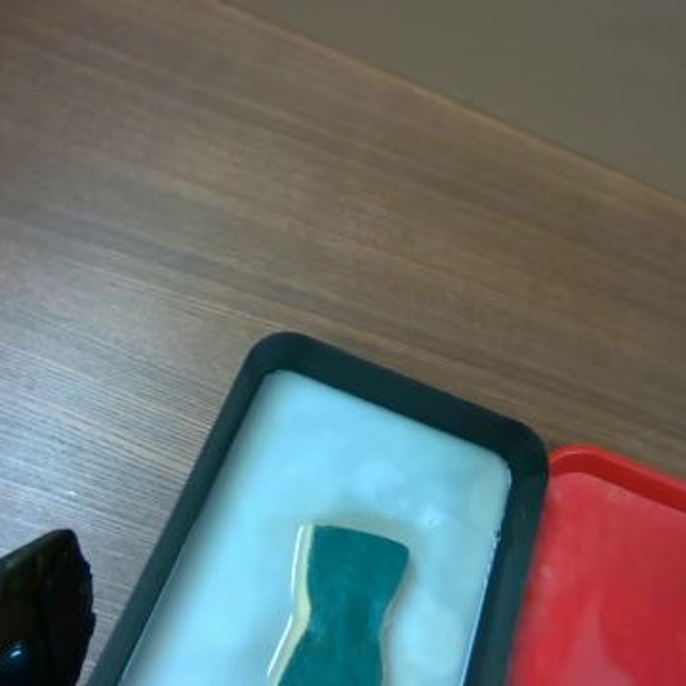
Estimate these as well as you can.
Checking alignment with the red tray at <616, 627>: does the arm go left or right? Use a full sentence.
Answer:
For alignment with the red tray at <616, 627>, the direction of travel is right.
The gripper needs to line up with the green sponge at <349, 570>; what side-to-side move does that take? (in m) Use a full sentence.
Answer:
The lateral offset of the green sponge at <349, 570> from the gripper fingertips is 0.026 m to the left.
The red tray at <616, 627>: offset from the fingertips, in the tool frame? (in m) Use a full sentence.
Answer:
It's 0.130 m to the right, 0.243 m down and 0.186 m forward.
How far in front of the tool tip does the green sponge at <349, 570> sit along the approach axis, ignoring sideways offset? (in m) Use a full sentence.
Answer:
Along the gripper's pointing direction, the green sponge at <349, 570> lies ahead of the fingertips by 0.168 m.
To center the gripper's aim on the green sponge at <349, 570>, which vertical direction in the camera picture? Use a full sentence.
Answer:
In the gripper's camera frame, the direction toward the green sponge at <349, 570> is down.
